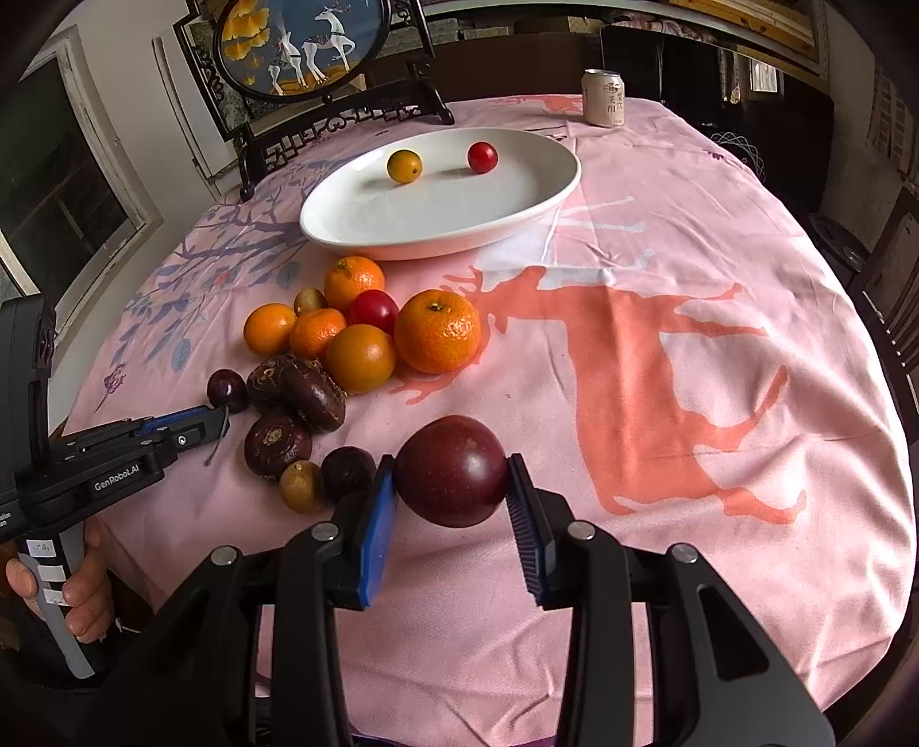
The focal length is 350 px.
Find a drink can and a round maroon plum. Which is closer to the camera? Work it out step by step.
Drink can: at (601, 94), depth ≈ 35.0 cm
Round maroon plum: at (451, 468), depth ≈ 10.5 cm
Depths: 10.5 < 35.0
Closer: round maroon plum
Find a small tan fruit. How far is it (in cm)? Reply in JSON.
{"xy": [301, 481], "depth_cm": 14.5}
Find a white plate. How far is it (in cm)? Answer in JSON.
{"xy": [454, 208], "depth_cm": 28.2}
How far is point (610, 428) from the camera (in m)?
0.15
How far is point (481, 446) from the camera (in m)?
0.11
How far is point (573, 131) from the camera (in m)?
0.38
